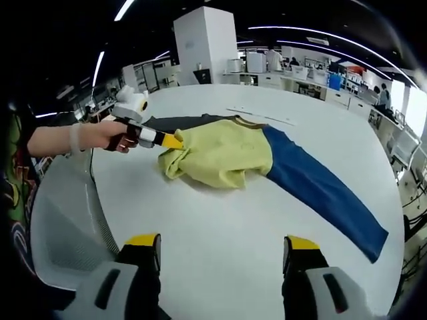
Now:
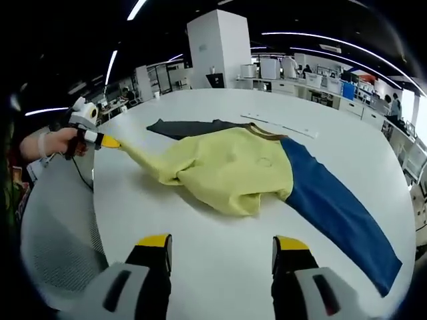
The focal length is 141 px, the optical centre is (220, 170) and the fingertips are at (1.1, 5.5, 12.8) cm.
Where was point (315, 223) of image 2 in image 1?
[293, 192]
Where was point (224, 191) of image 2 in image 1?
[214, 168]
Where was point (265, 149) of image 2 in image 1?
[249, 136]
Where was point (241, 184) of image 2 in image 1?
[227, 163]
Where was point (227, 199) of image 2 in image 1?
[216, 175]
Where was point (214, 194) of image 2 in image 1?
[205, 172]
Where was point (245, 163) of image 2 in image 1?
[231, 147]
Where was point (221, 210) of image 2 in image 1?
[212, 185]
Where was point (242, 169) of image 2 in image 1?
[228, 152]
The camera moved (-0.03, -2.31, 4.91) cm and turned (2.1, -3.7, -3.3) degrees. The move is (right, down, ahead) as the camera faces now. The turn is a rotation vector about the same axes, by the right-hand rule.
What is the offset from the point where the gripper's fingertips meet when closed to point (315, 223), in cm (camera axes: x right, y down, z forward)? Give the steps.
In image 1: (293, 192)
Lens distortion: too large to triangulate
Depth by eye ≈ 16.6 cm
Right of the camera ≈ 14.2 cm
Down from the camera ≈ 7.9 cm
From the fingertips = (right, down, depth) − fingertips = (14.2, 7.9, 16.6) − (1.1, 5.5, 12.8) = (13.1, 2.4, 3.8) cm
Would closing now pinch that exact spot? no
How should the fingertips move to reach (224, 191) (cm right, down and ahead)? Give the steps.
In image 1: (214, 168)
Lens distortion: small
With the camera's turn undone = (214, 168) rotated by (-2.1, 3.7, 3.3) degrees = (223, 173)
Parallax in y = 173 − 191 = -18 px
Pixels from centre = 173 − 170 = 3 px
Depth = (focal length × move down − pixels from centre × move ahead) / parallax = (141 × (-2.31) − 3 × 4.91) / (-18) = (-325.71 − 14.73) / (-18) = -340.44 / (-18) = 18.9 cm
Right of the camera = (x − centre x) × depth / focal length = (224 − 220) × 18.9 / 141 = 0.5 cm
Down from the camera = (y − centre y) × depth / focal length = (191 − 170) × 18.9 / 141 = 2.8 cm
From the fingertips = (right, down, depth) − fingertips = (0.5, 2.8, 18.9) − (1.1, 5.5, 12.8) = (-0.6, -2.7, 6.1) cm
Would closing now pinch that exact spot? no
